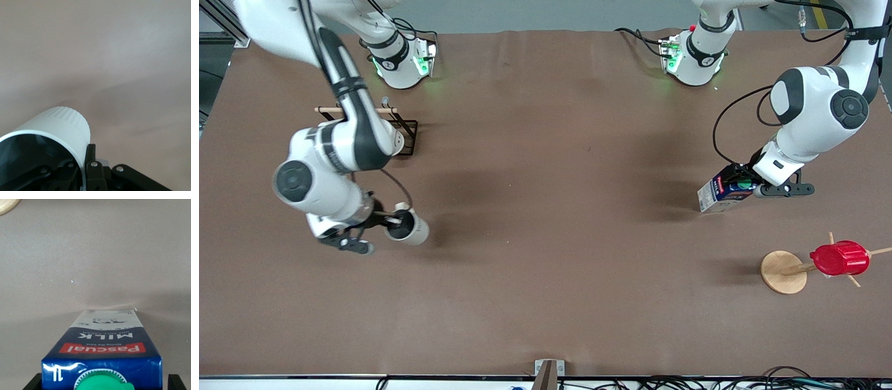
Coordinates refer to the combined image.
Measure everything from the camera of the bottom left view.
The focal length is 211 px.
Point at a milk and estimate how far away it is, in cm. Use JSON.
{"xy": [102, 356], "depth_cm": 12.8}
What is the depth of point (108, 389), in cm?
11.6
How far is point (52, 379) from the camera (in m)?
0.120
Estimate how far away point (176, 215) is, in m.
0.299
